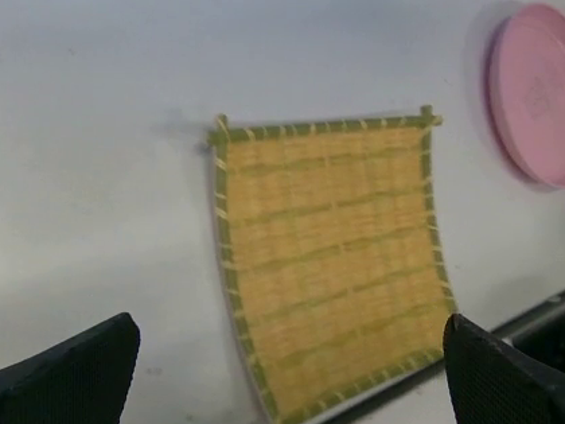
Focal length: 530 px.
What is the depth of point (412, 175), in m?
0.456
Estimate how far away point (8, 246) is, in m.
0.283
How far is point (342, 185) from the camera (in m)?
0.415
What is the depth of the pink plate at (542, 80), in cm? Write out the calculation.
Real size ≈ 19.5 cm
Opposite edges: (545, 6), (545, 183)
Apparent size = 183 − 6 = 177 px
Depth = focal length × real size ÷ apparent size = 530 × 19.5 ÷ 177 = 58.4 cm
